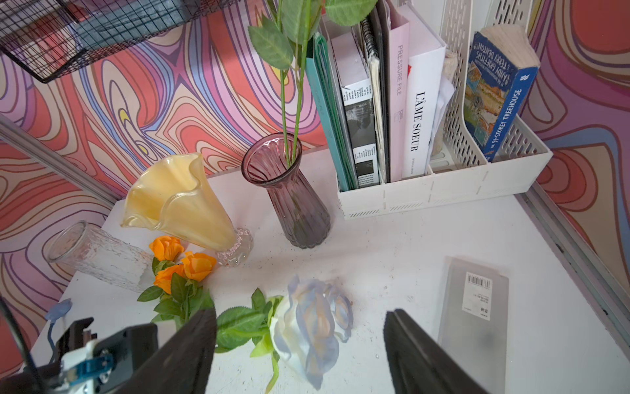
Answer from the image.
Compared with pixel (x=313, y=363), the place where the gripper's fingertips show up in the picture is higher.
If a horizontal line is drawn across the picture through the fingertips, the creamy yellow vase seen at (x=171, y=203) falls above it.
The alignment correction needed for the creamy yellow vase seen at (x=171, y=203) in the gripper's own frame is 0.196 m to the left and 0.063 m down.
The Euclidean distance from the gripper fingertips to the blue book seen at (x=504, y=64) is 0.432 m.
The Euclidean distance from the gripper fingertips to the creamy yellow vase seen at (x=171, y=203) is 0.301 m.
